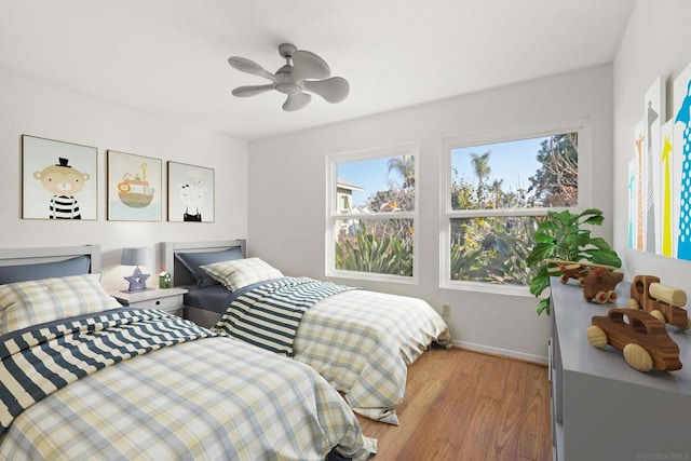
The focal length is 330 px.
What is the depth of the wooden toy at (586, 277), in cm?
129.2
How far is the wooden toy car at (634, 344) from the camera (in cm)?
71.5
